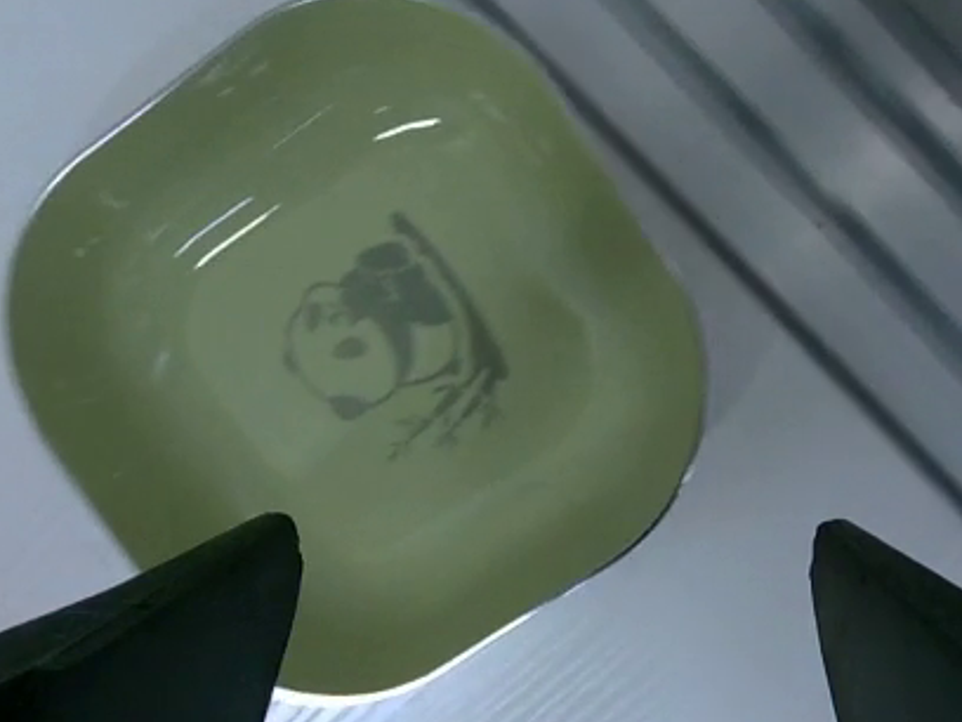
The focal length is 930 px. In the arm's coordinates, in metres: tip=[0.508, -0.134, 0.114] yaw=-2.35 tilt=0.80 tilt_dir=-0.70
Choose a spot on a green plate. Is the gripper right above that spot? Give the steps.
Green plate: at (347, 291)
Where the gripper would land: (594, 468)
Error right in the image ≈ -0.065 m
Error up in the image ≈ 0.046 m
Image right, in the arm's axes = (cos(yaw), sin(yaw)) = (cos(-2.35), sin(-2.35)) = (-0.703, -0.711)
Image up, in the arm's axes = (-sin(yaw), cos(yaw)) = (0.711, -0.703)
Move = error right × image right + error up × image up = -0.065 × (-0.703, -0.711) + 0.046 × (0.711, -0.703) = (0.078, 0.014) m
New position = tip + move = (0.508, -0.134) + (0.078, 0.014) = (0.586, -0.120) m
Distance to move = √(0.078² + 0.014²) = 0.079 m
Lined up (within 0.02 m)? 0.079 ≥ 0.02, so no
